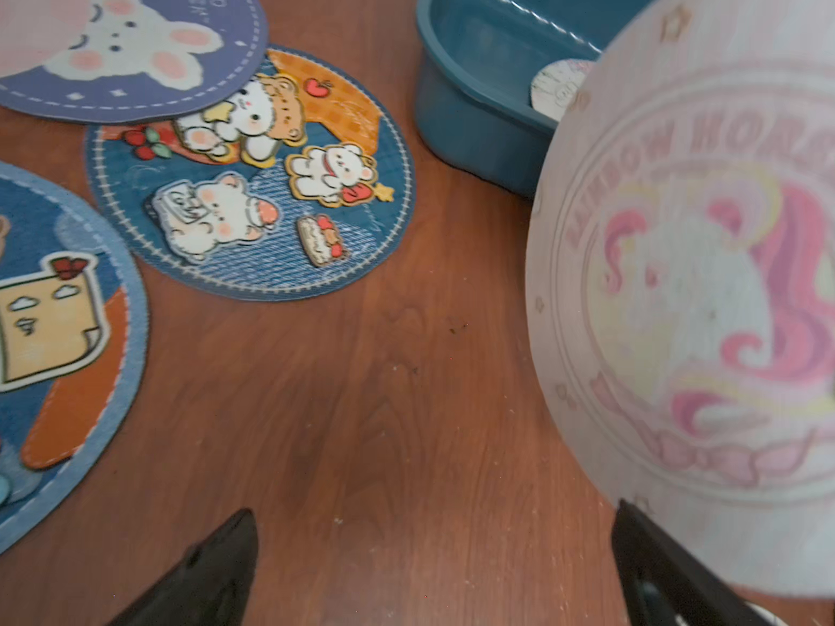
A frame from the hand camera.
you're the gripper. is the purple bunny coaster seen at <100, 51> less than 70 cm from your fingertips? Yes.
